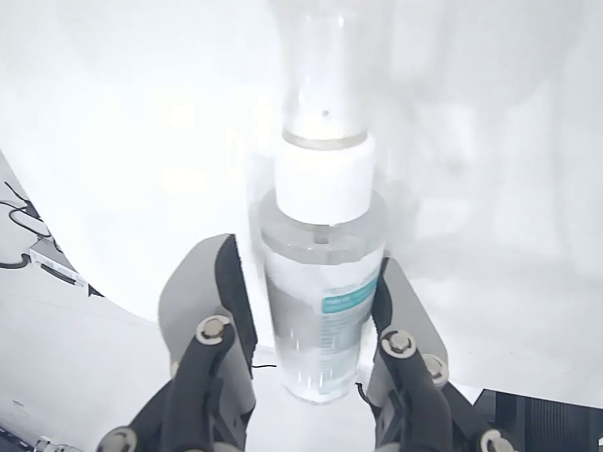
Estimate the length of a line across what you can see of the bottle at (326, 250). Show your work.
Physical size ≈ 13.9 cm
Edges: (302, 0), (340, 396)
Size in the image = √((340 - 302)² + (396 - 0)²) = 398 px
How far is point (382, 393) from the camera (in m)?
0.09
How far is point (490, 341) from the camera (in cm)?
14.2
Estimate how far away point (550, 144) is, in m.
0.08
